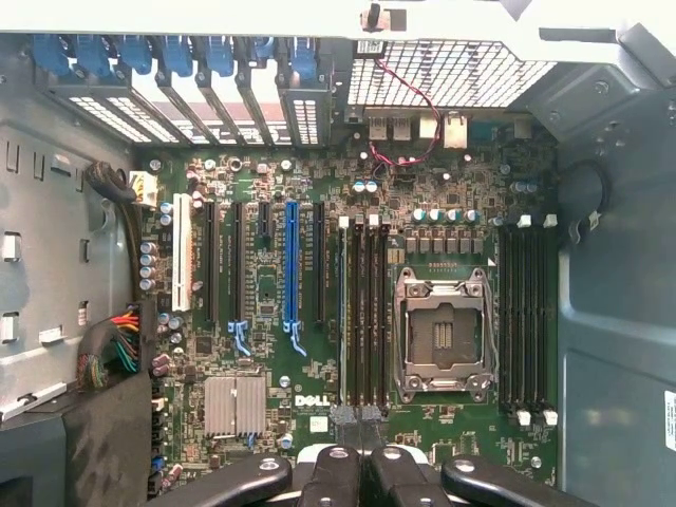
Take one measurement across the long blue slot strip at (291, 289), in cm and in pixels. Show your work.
Real span ≈ 10.9 cm
Edges: (287, 203), (295, 348)
Apparent span = √((295 - 287)² + (348 - 203)²) = 145 px
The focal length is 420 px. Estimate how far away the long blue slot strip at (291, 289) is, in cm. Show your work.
Depth = focal length · real span / apparent span = 420 · 10.9 / 145 = 31.6 cm
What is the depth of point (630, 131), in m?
0.244
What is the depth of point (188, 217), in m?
0.315
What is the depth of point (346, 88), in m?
0.260
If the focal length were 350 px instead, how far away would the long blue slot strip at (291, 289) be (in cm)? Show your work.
Depth = focal length · real span / apparent span = 350 · 10.9 / 145 = 26.3 cm
